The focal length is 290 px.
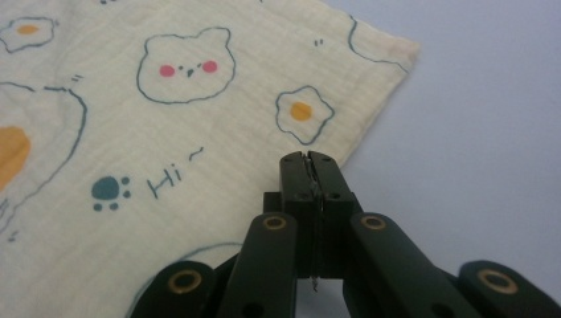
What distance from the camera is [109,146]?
15.3 centimetres

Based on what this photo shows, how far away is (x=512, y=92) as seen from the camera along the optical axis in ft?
0.531

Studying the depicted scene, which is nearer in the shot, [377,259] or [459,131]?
[377,259]

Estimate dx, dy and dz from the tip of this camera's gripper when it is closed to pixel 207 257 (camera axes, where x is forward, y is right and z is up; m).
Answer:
(0.003, -0.038, -0.033)

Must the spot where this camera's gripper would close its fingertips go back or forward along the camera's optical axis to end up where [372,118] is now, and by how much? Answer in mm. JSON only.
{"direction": "forward", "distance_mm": 43}

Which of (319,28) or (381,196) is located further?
(319,28)

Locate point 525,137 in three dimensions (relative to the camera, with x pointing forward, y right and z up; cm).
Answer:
(14.8, 12.8, 1.1)

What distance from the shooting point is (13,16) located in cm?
19.8

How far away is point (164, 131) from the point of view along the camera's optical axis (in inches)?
6.38

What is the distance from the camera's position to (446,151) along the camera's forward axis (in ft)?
0.474

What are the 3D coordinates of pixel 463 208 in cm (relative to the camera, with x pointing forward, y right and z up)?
(13.3, 8.5, -2.3)

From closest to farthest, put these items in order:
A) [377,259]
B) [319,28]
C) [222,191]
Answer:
[377,259] → [222,191] → [319,28]

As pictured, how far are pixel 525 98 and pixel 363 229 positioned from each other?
0.516 ft

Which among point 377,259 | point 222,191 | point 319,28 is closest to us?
point 377,259

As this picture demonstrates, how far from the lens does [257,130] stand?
158 millimetres

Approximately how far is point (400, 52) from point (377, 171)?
3.31 inches

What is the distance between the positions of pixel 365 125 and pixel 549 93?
109mm

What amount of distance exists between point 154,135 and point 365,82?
0.125 metres

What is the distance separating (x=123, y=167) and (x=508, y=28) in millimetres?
252

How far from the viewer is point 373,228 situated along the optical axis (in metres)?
0.069

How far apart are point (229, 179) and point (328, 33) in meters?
0.119

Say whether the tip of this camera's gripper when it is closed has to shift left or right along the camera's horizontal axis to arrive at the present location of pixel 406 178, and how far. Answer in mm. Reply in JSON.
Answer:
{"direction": "right", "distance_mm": 53}

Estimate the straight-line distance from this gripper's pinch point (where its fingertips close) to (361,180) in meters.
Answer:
0.044

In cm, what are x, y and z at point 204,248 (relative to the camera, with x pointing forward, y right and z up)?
(11.7, -3.1, -3.7)

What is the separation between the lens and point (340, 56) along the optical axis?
18.0 cm

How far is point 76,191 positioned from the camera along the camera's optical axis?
0.440 feet
